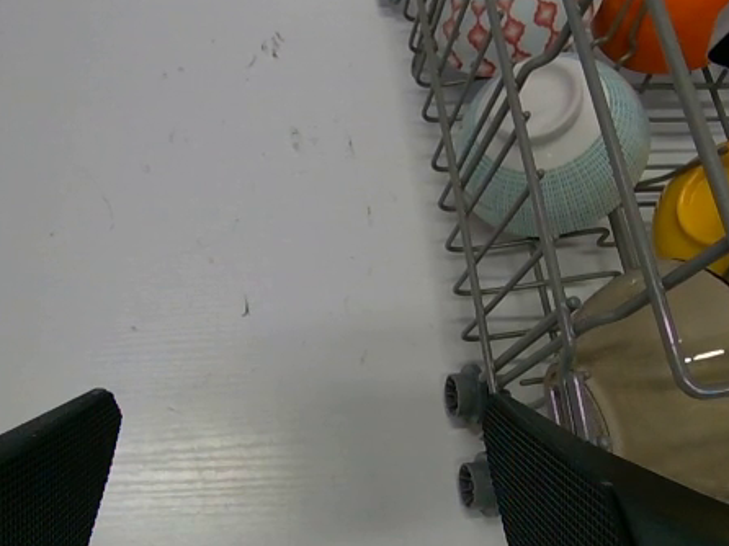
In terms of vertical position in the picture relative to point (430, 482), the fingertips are further up.
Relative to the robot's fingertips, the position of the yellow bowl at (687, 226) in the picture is higher.
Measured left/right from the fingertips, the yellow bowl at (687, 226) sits 20.3 centimetres right.
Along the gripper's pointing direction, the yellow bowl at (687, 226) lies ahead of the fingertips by 18.6 centimetres.
